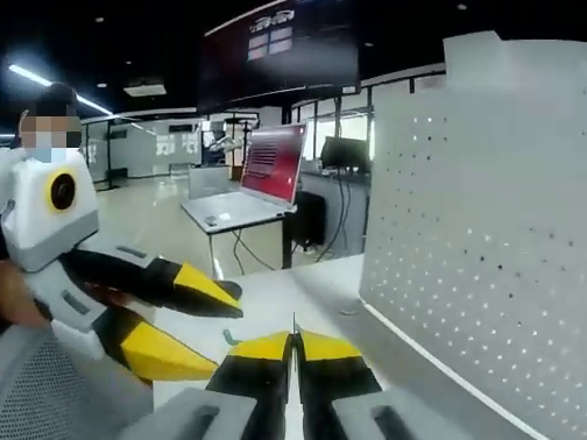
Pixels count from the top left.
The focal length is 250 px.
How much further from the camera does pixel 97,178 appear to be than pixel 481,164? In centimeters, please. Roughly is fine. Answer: 408
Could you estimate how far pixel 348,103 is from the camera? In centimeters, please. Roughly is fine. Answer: 466
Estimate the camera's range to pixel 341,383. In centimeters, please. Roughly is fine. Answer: 6
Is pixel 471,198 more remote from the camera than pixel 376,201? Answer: No.
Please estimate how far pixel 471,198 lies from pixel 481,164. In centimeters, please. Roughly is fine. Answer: 4
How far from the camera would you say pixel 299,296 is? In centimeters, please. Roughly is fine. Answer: 48
